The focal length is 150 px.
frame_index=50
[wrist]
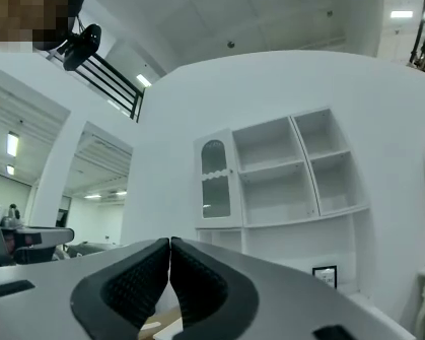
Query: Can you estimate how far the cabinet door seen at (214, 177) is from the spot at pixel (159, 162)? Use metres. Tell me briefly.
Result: That's roughly 0.86 meters.
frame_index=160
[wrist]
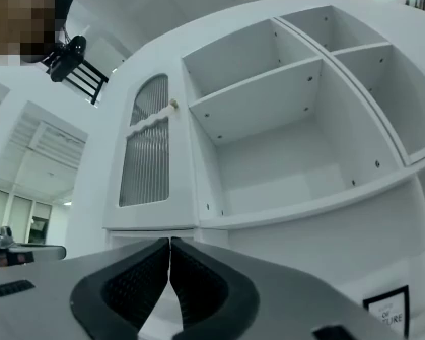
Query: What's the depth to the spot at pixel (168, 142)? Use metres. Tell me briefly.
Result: It's 0.38 meters away.
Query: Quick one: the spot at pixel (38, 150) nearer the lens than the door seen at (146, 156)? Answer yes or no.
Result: no
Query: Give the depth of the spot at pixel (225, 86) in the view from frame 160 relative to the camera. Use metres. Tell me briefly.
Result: It's about 0.70 meters away.
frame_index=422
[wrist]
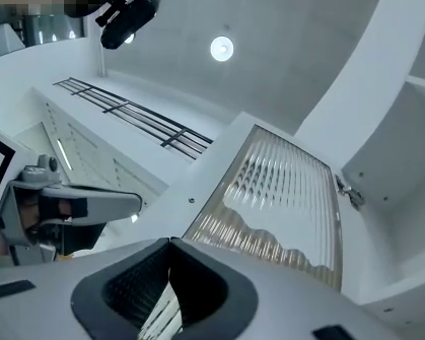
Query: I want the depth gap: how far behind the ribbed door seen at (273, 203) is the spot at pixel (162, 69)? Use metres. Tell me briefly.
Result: Just about 3.07 meters.
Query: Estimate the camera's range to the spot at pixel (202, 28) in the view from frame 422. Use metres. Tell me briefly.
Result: It's roughly 2.61 meters from the lens.
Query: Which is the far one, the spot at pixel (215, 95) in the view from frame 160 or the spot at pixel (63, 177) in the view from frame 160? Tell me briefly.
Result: It would be the spot at pixel (63, 177) in the view from frame 160.
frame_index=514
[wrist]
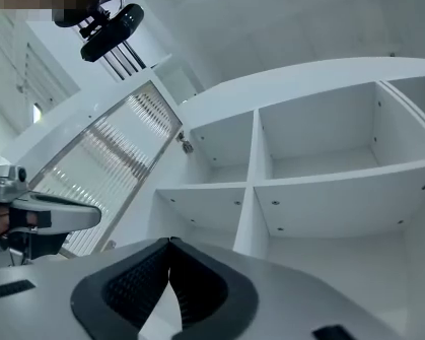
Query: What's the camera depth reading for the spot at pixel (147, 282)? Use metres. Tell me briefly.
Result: The spot at pixel (147, 282) sits about 0.07 meters away.
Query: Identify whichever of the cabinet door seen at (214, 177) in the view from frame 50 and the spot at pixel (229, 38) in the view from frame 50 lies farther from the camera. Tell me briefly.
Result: I think the spot at pixel (229, 38) in the view from frame 50.
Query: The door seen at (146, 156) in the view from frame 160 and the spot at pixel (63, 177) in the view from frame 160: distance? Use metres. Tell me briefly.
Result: About 3.73 meters apart.
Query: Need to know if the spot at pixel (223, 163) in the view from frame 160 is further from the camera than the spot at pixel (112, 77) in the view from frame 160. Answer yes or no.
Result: no
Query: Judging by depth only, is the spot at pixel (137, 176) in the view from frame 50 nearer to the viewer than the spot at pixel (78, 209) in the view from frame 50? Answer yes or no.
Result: yes
